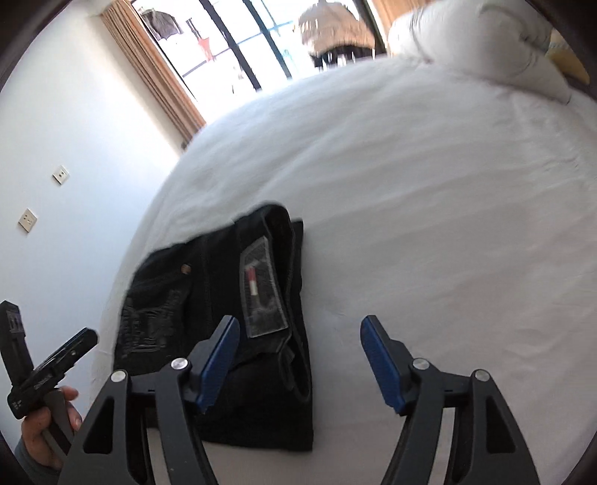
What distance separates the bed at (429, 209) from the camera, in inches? 8.0 inches
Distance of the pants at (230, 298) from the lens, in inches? 7.3 inches
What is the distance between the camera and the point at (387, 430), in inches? 4.5 inches
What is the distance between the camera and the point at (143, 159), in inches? 53.1 inches
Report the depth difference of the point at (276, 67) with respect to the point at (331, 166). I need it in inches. 54.2 inches
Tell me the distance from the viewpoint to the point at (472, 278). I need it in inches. 5.9 inches
